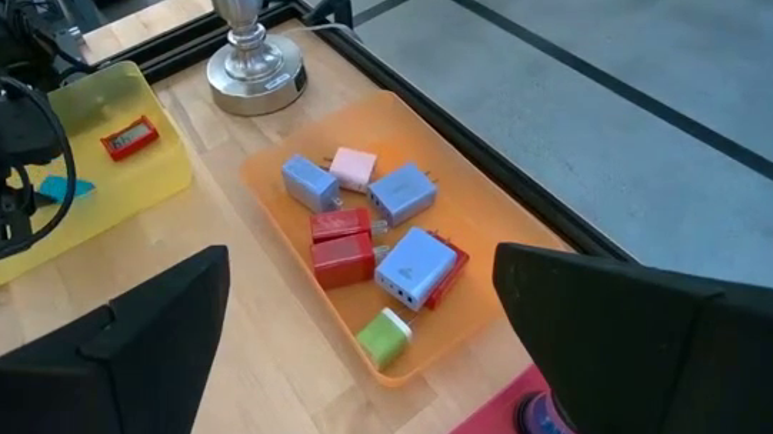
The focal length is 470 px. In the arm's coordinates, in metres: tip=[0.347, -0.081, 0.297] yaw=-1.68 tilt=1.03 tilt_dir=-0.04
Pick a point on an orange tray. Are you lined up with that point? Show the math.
Orange tray: at (296, 240)
Going straight down, the gripper lands: below the image
Gap right in the image ≈ -0.074 m
Gap up in the image ≈ 0.198 m
Image right, in the arm's axes = (cos(yaw), sin(yaw)) = (cos(-1.68), sin(-1.68)) = (-0.109, -0.994)
Image up, in the arm's axes = (-sin(yaw), cos(yaw)) = (0.994, -0.109)
Move = gap right * image right + gap up * image up = -0.074 * (-0.109, -0.994) + 0.198 * (0.994, -0.109) = (0.205, 0.052) m
Goal = tip + move = (0.347, -0.081) + (0.205, 0.052) = (0.552, -0.029) m
Distance to move = sqrt(0.205^2 + 0.052^2) = 0.211 m
Lined up (within 0.02 m)? 0.211 >= 0.02, so no
